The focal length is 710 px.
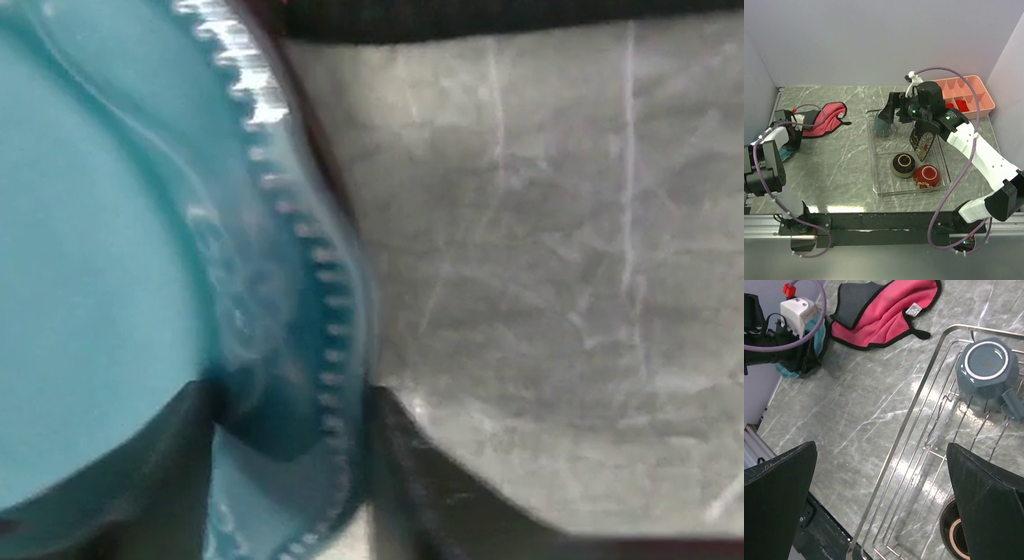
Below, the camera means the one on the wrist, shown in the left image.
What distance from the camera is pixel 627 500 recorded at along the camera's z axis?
0.16 meters

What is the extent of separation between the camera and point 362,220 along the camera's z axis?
0.488 feet

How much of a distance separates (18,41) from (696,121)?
0.399ft

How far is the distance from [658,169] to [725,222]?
0.02 metres

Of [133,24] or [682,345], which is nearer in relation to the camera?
[133,24]

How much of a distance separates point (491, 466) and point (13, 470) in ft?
0.40

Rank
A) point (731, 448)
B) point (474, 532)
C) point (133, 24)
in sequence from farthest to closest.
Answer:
point (731, 448)
point (133, 24)
point (474, 532)

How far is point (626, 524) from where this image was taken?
0.541 feet

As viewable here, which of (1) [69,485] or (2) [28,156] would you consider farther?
(2) [28,156]

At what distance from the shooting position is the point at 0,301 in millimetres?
155

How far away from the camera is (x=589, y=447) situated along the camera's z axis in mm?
159

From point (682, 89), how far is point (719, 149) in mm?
13

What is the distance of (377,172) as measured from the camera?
0.14 metres

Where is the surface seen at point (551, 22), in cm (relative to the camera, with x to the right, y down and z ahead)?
(3.0, -4.4, 12.4)

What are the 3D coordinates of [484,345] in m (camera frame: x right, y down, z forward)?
(0.024, 0.014, 0.154)

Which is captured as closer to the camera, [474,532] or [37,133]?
[474,532]

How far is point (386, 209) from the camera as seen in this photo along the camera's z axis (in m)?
0.15

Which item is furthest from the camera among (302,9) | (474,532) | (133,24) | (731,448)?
(731,448)

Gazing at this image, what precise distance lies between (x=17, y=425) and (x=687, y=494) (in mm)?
158

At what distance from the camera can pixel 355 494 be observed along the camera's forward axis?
13.4 cm

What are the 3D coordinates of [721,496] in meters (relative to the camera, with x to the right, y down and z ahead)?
(0.076, 0.047, 0.157)

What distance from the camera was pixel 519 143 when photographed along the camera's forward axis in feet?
0.45
